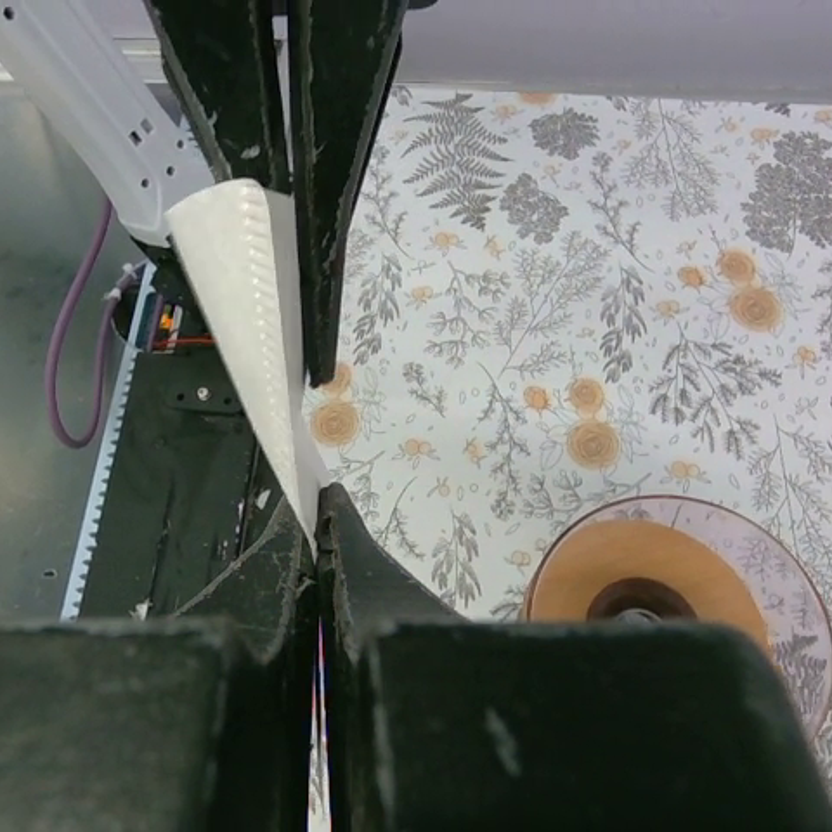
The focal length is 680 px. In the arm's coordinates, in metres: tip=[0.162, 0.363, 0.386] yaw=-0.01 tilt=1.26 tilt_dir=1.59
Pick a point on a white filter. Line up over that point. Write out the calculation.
White filter: at (231, 229)
Spot straight below the gripper: (316, 498)
Offset right in the image ≈ -0.009 m
Offset up in the image ≈ 0.030 m
Image right, in the arm's axes = (cos(yaw), sin(yaw)) = (cos(-0.01), sin(-0.01)) = (1.000, -0.010)
Image up, in the arm's axes = (-sin(yaw), cos(yaw)) = (0.010, 1.000)
Move = offset right × image right + offset up × image up = -0.009 × (1.000, -0.010) + 0.030 × (0.010, 1.000) = (-0.009, 0.030) m
New position = tip + move = (0.162, 0.363) + (-0.009, 0.030) = (0.153, 0.393) m
Length of the move = √((-0.009)² + 0.030²) = 0.031 m
Lined up before moving (within 0.02 m)? 0.031 ≥ 0.02, so no
